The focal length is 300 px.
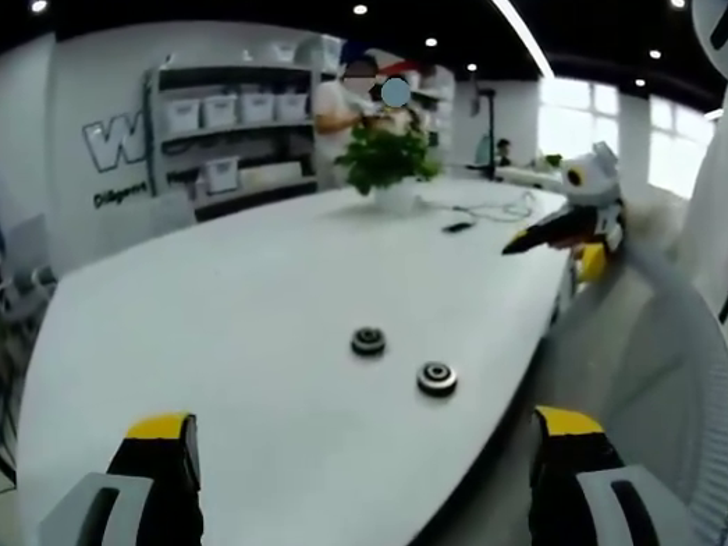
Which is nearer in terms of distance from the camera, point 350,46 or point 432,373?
point 432,373

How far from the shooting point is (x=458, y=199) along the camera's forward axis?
1.22m

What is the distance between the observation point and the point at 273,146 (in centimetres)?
273.7

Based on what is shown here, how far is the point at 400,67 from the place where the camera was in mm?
3553

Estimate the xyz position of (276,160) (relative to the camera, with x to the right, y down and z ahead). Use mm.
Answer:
(-907, -1170, 2823)

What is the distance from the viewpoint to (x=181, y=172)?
2183mm

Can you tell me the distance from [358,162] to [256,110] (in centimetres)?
164.0

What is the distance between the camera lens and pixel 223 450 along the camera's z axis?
0.22 meters

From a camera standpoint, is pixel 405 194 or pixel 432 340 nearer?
pixel 432 340

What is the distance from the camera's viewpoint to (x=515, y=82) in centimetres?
388.7

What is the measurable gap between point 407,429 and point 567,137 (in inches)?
207.45

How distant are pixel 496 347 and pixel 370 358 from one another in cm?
16.6

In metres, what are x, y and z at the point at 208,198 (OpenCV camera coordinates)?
(-1.236, -0.597, 2.062)

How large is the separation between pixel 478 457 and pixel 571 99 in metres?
5.49

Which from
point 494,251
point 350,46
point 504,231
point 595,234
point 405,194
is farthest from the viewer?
point 350,46

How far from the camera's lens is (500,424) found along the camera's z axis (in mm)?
252

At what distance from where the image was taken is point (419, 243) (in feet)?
2.36

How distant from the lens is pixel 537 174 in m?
3.09

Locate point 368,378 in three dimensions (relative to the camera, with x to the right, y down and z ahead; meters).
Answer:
(0.005, 0.119, 0.319)

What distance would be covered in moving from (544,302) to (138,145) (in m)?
2.85

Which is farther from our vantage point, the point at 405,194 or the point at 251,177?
the point at 251,177

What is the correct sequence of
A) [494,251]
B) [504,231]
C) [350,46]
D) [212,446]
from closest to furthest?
[212,446] < [494,251] < [504,231] < [350,46]

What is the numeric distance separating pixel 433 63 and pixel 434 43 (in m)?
0.64
